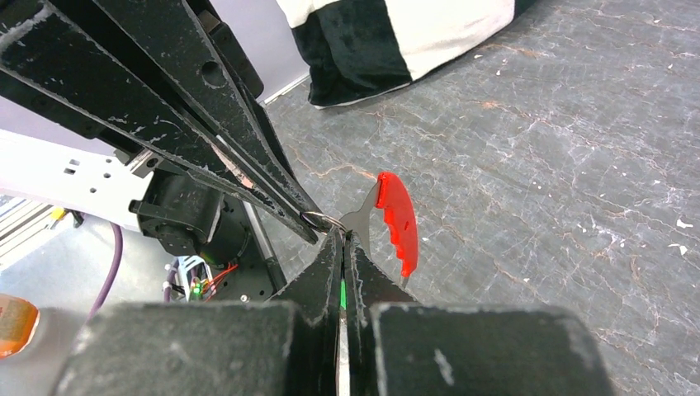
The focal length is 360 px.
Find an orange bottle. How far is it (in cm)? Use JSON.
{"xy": [18, 311], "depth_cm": 49.9}
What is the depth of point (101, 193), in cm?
33.4
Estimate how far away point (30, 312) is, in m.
0.513
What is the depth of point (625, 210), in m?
0.335
